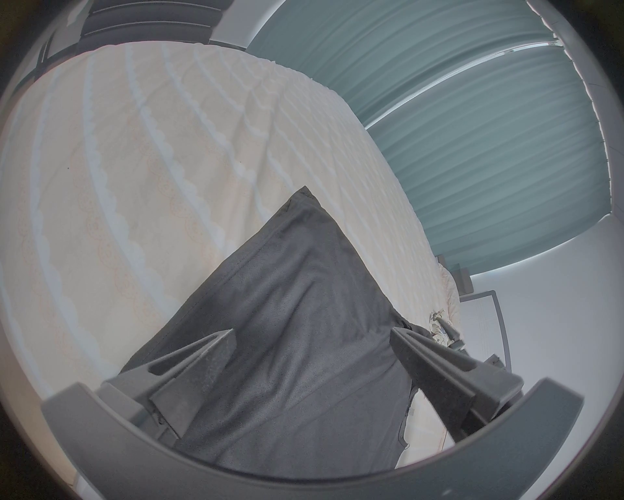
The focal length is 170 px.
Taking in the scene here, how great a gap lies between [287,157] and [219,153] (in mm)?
124

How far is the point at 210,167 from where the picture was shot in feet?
0.542

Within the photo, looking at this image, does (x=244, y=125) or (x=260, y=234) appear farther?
(x=244, y=125)

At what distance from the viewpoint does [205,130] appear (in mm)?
171

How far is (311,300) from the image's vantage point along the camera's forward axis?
208 mm

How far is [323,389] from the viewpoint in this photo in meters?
0.172

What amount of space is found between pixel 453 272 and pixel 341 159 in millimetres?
1856

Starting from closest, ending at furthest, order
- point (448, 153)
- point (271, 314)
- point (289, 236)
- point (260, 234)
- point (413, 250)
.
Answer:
point (271, 314) < point (260, 234) < point (289, 236) < point (413, 250) < point (448, 153)

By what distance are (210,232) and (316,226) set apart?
0.150 m

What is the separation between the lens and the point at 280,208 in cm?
22.2

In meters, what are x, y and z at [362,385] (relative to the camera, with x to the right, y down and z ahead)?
(0.082, 0.220, 0.221)

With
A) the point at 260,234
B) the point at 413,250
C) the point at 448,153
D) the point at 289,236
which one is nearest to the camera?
the point at 260,234

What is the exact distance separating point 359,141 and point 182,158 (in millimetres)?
744

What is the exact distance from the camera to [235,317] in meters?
0.137

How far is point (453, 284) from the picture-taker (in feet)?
3.562

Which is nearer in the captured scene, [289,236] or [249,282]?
[249,282]

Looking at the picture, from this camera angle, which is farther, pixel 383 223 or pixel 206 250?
pixel 383 223

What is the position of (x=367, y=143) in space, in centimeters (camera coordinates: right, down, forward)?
(28.6, -54.8, 76.1)

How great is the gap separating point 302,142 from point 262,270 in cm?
28.7

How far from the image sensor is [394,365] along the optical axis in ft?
0.987

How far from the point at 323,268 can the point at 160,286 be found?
19.3cm

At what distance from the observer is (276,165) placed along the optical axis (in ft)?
0.796

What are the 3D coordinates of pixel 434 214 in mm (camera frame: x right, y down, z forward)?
(1110, -323, 1307)
